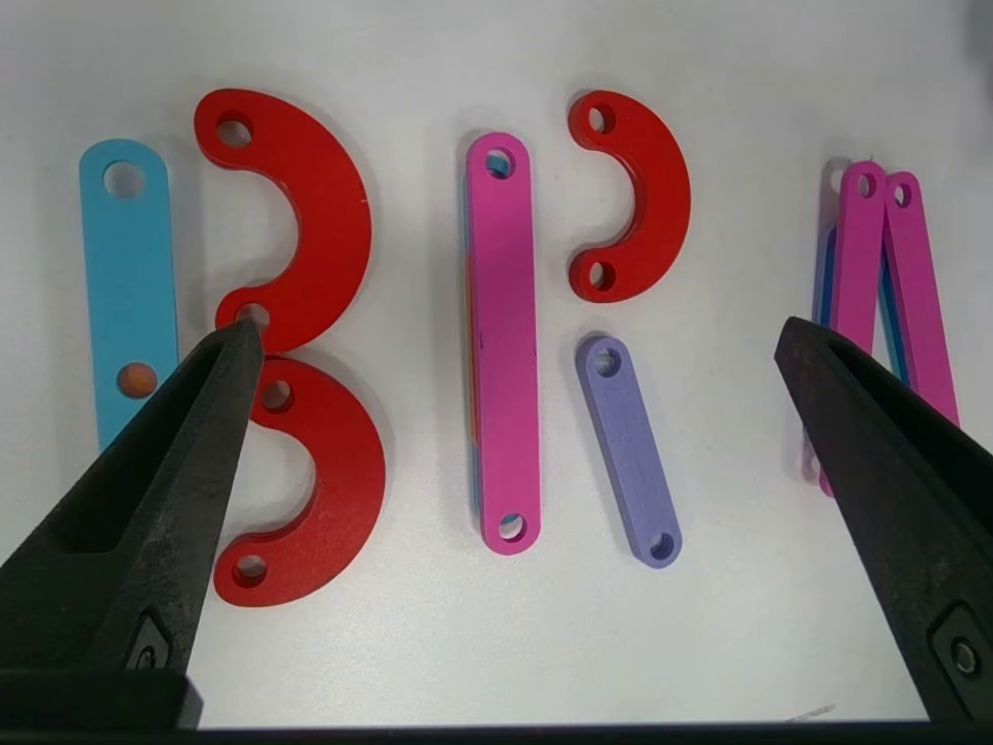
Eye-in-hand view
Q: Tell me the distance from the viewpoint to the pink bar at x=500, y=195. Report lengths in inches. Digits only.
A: 8.0
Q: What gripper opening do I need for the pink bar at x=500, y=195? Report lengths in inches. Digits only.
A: 0.8
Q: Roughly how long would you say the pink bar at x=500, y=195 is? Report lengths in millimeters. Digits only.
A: 131
